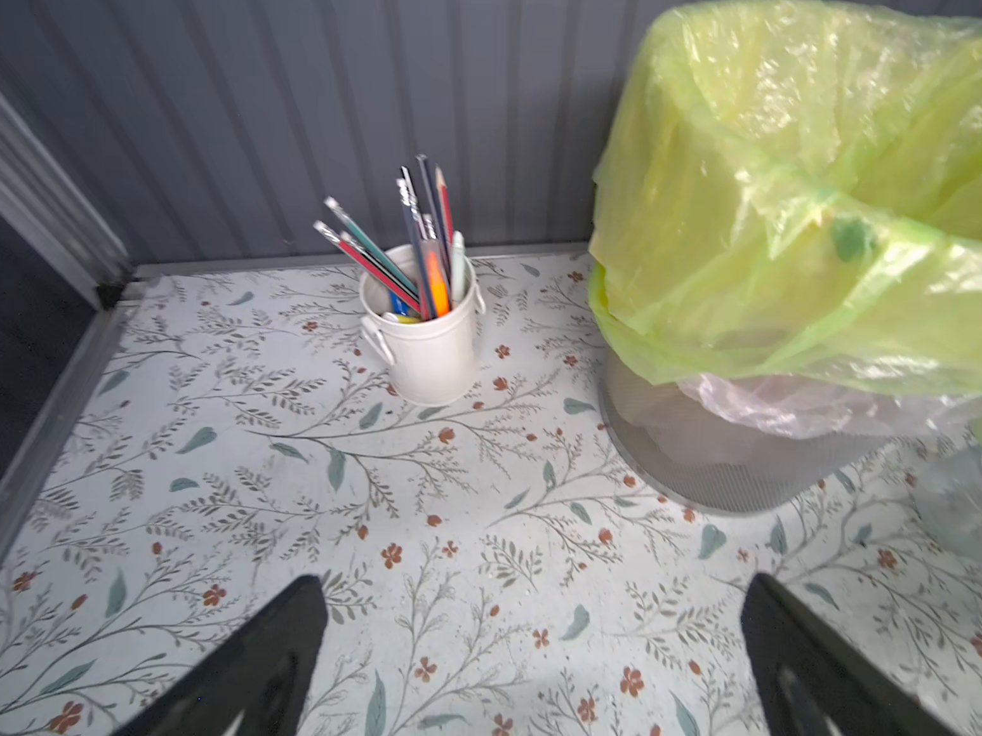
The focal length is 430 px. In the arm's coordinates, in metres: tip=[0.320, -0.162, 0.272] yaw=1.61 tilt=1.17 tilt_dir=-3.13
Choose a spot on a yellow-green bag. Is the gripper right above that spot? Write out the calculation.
Yellow-green bag: at (868, 179)
Spot straight below the gripper: (509, 691)
Gap right in the image ≈ 0.254 m
Gap up in the image ≈ 0.275 m
Image right, in the arm's axes = (cos(yaw), sin(yaw)) = (cos(1.61), sin(1.61)) = (-0.039, 0.999)
Image up, in the arm's axes = (-sin(yaw), cos(yaw)) = (-0.999, -0.039)
Move = gap right · image right + gap up · image up = 0.254 · (-0.039, 0.999) + 0.275 · (-0.999, -0.039) = (-0.285, 0.243) m
Target = tip + move = (0.320, -0.162) + (-0.285, 0.243) = (0.035, 0.081) m
Distance to move = √((-0.285)² + 0.243²) = 0.375 m
Lined up (within 0.02 m)? 0.375 ≥ 0.02, so no
